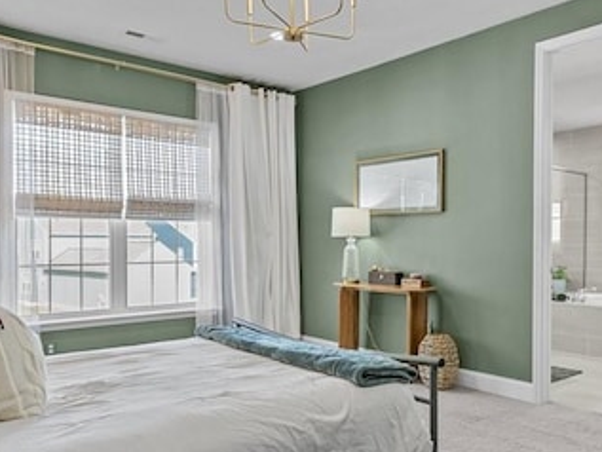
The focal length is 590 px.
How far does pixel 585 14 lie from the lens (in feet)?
12.2

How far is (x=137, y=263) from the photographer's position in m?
5.19

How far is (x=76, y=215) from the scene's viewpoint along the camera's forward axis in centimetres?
476

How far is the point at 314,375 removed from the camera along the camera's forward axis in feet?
7.16

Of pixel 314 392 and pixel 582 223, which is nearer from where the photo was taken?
pixel 314 392

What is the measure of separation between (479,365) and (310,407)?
279 centimetres

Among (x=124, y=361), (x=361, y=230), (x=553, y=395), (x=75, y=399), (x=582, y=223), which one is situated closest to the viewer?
(x=75, y=399)

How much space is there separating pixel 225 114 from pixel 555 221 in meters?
4.29

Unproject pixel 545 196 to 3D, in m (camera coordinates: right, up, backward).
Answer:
(1.68, 0.20, -3.92)

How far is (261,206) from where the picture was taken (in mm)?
5642

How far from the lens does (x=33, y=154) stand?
4.55 m

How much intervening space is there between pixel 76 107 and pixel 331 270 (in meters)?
2.64

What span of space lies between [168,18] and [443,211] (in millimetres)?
2501

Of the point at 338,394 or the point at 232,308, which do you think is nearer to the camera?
the point at 338,394

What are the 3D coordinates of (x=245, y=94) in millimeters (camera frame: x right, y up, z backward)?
(-502, 1231, -5605)

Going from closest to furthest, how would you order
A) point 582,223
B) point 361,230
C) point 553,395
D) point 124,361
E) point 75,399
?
point 75,399 → point 124,361 → point 553,395 → point 361,230 → point 582,223

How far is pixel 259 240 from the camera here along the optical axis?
5622mm

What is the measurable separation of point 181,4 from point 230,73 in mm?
1548

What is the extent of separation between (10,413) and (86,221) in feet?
11.0

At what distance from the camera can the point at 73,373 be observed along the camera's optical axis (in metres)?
2.32

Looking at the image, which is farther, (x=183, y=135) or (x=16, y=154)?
(x=183, y=135)

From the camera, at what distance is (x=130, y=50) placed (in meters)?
5.00

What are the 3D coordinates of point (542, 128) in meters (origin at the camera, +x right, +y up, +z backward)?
(1.66, 0.67, -3.96)
